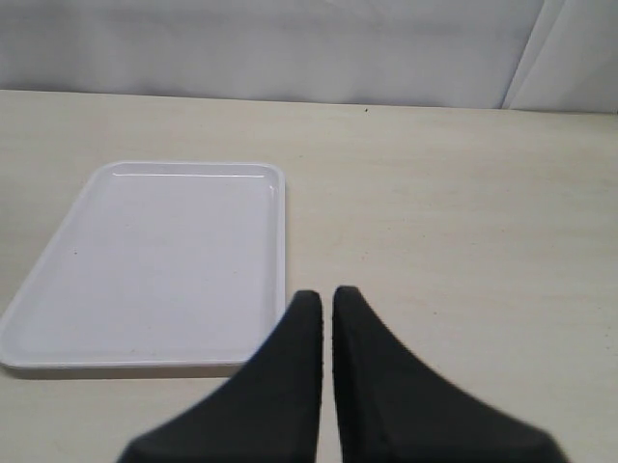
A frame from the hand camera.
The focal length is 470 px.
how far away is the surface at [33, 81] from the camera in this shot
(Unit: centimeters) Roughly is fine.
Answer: 69 cm
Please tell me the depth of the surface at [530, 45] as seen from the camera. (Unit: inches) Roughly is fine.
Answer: 25 in
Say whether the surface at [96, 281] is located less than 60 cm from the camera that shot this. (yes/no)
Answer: Yes
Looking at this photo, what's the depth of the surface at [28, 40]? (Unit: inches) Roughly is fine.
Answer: 26 in
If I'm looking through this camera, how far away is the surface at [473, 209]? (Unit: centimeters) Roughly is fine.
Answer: 48 cm
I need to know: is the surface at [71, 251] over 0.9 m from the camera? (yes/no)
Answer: No
